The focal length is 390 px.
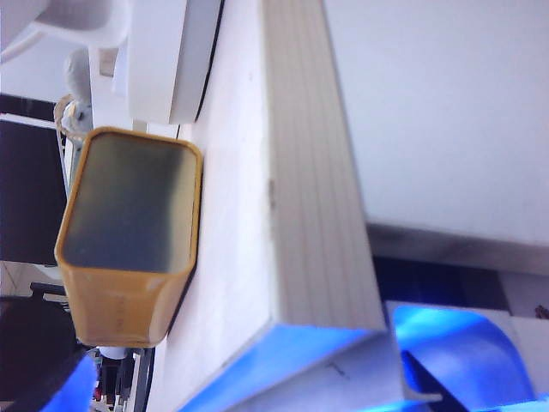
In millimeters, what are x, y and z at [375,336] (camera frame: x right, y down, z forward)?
(21, 29, 86)

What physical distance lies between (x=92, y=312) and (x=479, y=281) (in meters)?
0.189

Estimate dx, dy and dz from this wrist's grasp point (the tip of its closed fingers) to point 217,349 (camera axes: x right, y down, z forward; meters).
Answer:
(-0.010, 0.007, 0.023)

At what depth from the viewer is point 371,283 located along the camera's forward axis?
0.085 meters

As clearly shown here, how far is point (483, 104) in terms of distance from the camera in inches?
5.13

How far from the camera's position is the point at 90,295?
0.191 metres

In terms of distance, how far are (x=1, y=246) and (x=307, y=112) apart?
99.0 cm

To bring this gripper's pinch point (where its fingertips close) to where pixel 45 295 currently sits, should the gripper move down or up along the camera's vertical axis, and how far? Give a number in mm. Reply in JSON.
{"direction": "down", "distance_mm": 276}

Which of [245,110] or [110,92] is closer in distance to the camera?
[245,110]

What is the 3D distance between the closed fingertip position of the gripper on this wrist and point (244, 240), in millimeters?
29

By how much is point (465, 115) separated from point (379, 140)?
0.117 feet

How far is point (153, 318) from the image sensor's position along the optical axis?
22.6 cm

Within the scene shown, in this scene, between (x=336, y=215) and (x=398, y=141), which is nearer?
(x=336, y=215)

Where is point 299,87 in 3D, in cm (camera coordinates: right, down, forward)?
(0.6, -3.4, 11.3)

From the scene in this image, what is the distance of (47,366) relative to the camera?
1.632 m

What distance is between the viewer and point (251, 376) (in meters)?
0.114

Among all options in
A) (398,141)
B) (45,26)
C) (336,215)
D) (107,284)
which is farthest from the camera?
(45,26)

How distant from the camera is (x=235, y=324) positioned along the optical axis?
4.03 inches

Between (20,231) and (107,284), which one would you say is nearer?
(107,284)

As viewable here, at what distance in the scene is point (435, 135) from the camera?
12.0cm

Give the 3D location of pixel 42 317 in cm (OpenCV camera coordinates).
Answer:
(-84.9, 40.2, 140.3)

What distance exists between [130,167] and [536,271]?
0.603 ft

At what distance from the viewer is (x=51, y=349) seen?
1564 mm

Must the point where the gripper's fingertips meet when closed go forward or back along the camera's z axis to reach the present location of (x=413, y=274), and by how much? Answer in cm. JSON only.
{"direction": "forward", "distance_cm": 2.6}

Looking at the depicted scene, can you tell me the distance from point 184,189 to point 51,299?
139.7 cm

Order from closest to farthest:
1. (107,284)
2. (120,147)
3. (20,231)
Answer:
1. (107,284)
2. (120,147)
3. (20,231)

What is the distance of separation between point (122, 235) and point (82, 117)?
1.551 ft
